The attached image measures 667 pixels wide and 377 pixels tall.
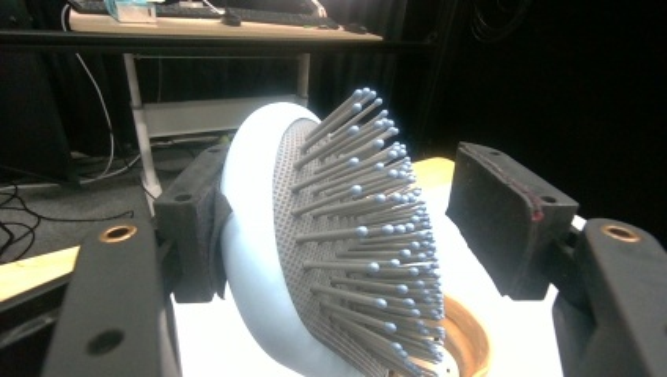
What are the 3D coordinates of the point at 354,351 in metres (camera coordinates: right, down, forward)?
(0.006, 0.045, 0.095)

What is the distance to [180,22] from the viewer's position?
1.072 m

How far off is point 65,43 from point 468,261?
910 mm

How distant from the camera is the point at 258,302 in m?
0.086

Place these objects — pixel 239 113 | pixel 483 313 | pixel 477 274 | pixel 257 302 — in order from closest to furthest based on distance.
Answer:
1. pixel 257 302
2. pixel 483 313
3. pixel 477 274
4. pixel 239 113

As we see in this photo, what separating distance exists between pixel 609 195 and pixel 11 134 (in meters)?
1.991

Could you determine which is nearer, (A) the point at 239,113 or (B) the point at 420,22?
(B) the point at 420,22

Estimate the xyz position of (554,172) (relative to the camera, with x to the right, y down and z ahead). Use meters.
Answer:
(0.758, -0.059, 1.167)

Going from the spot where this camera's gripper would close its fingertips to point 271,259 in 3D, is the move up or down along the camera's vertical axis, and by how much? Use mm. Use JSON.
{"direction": "down", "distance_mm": 23}

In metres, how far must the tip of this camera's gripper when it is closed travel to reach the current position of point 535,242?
0.054

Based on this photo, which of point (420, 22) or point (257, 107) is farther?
point (257, 107)

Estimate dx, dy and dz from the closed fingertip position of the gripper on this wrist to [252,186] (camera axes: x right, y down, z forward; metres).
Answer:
(-0.027, 0.004, -0.015)

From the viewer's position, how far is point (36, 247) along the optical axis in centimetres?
121.8

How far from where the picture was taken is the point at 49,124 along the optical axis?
1.172 m

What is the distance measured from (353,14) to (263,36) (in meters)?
0.827

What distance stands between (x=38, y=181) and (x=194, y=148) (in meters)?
0.714

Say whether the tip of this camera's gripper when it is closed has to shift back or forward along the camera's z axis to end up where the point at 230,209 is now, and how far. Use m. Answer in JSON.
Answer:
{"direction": "back", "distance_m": 0.018}

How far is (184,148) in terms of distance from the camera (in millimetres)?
1951

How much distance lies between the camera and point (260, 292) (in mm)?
86

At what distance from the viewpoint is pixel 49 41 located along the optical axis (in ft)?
2.364

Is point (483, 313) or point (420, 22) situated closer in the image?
point (483, 313)

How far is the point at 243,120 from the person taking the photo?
5.543 feet

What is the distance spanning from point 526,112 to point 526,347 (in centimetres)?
115.5

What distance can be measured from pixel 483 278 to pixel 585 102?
3.334 feet

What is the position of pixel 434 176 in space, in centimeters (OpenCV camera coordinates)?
(16.2, -2.0, 54.9)

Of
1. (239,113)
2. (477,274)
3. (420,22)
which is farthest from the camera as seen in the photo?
(239,113)

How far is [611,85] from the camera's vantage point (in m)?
0.992
